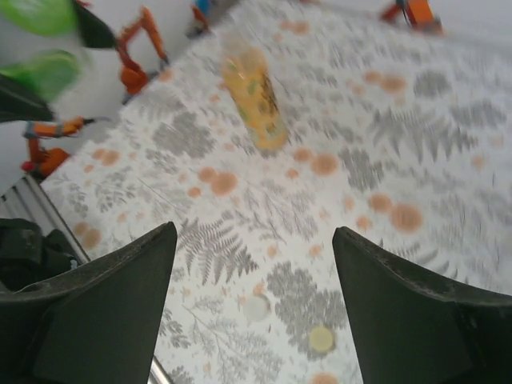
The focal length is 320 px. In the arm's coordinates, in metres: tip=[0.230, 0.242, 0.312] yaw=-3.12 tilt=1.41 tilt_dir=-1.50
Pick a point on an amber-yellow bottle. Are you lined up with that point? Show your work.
Amber-yellow bottle: pixel (244, 66)
Going straight down, the gripper lands at: (324, 321)
Gap right in the picture ≈ -0.053 m
Gap up in the picture ≈ 0.283 m
Picture right, in the arm's axes = (cos(yaw), sin(yaw)) = (cos(-3.12), sin(-3.12)) = (-1.000, -0.022)
Picture up, in the arm's axes = (-sin(yaw), cos(yaw)) = (0.022, -1.000)
Move = gap right × picture right + gap up × picture up = -0.053 × (-1.000, -0.022) + 0.283 × (0.022, -1.000) = (0.059, -0.282) m
Goal = tip + move = (0.230, 0.242) + (0.059, -0.282) = (0.289, -0.040) m
Distance to move = √(0.059² + (-0.282)²) = 0.288 m
Lined up (within 0.02 m)? 0.288 ≥ 0.02, so no
